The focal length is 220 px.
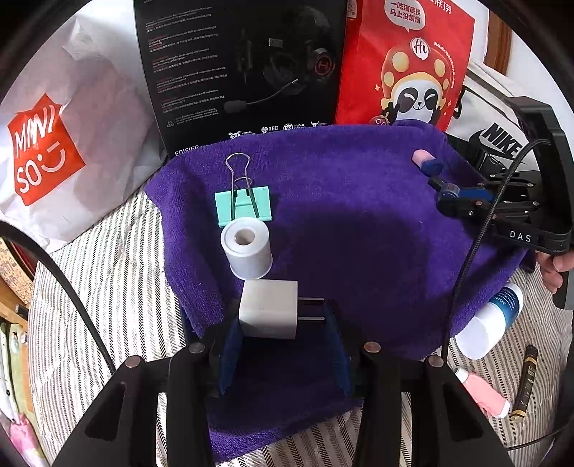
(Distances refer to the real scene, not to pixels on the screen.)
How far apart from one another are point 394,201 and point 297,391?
0.581 feet

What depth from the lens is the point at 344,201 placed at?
0.18 meters

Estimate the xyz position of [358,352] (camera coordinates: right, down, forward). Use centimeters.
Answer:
(2.8, 3.8, 7.1)

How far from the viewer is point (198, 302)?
102 mm

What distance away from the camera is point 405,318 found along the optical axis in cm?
12.6

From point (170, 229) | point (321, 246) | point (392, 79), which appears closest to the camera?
point (170, 229)

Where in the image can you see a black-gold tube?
(525, 381)

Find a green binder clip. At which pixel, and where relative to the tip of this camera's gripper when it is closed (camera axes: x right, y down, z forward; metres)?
(242, 207), offset (-0.030, -0.066, 0.030)

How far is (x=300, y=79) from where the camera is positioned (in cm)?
18.5

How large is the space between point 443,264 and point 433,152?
0.18 m

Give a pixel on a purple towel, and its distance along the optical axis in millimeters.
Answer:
(358, 234), 164 millimeters

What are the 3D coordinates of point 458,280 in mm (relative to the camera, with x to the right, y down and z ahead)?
(146, 26, 138)

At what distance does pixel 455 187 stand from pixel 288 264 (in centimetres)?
18.8

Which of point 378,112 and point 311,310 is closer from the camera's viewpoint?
point 311,310

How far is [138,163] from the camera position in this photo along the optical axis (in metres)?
0.19

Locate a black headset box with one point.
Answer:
[244,68]

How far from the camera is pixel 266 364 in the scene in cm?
11.2

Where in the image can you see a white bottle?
(487, 323)

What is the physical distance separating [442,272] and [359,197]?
0.324ft

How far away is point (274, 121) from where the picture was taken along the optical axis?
0.22 m

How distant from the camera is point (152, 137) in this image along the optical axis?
19.1 centimetres

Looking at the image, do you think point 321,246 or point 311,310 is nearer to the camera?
point 311,310

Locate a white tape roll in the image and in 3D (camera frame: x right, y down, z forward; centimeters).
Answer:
[246,248], at (-2.0, 0.0, 12.1)
